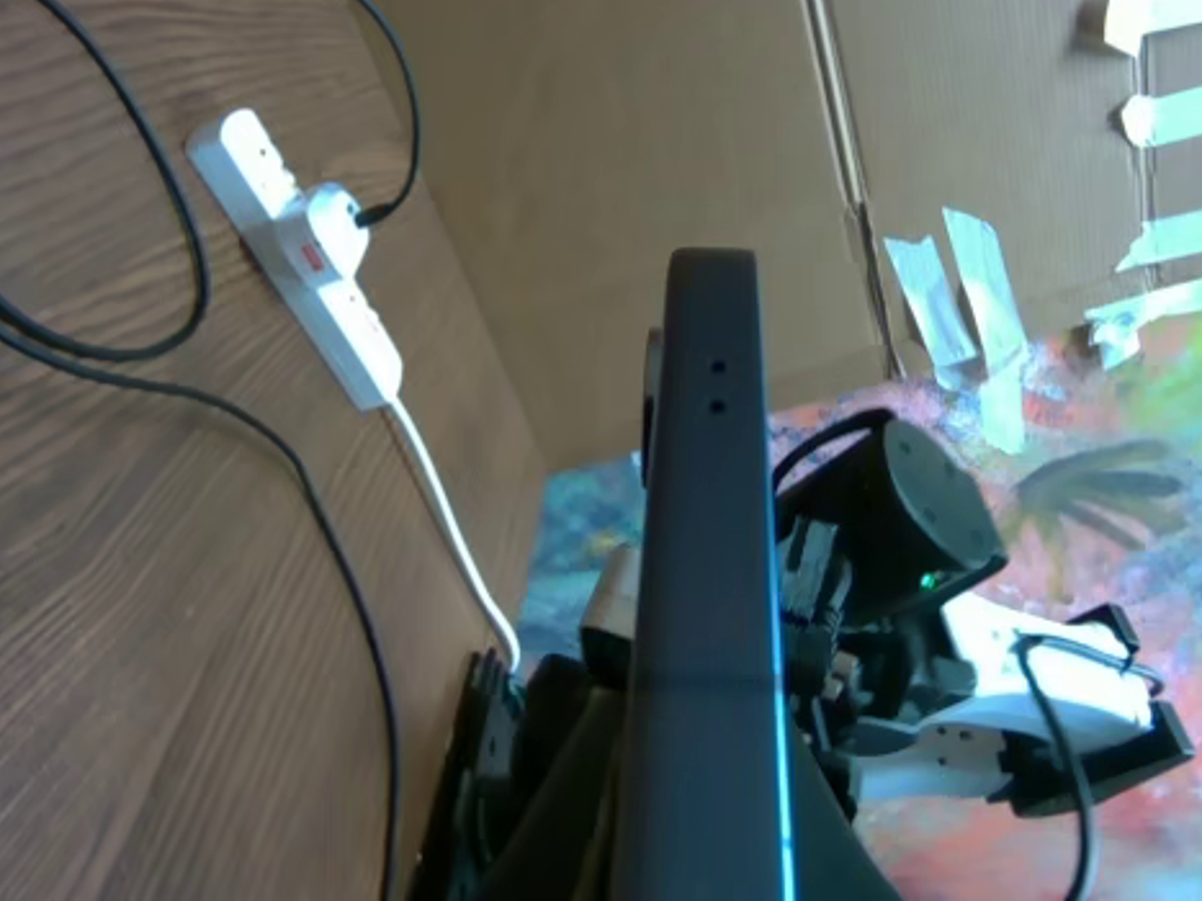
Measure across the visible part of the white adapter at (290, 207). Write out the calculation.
Physical size ≈ 20.2 cm
Endpoints: (228, 116), (401, 369)
Apparent size = sqrt((401 - 228)^2 + (369 - 116)^2) = 306 px
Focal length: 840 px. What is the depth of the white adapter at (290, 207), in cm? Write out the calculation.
Depth = focal length * physical size / apparent size = 840 * 20.2 / 306 = 55.5 cm
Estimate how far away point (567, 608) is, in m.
1.173
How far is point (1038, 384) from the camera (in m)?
1.049
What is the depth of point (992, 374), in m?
1.042
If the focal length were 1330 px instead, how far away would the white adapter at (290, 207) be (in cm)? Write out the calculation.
Depth = focal length * physical size / apparent size = 1330 * 20.2 / 306 = 87.8 cm
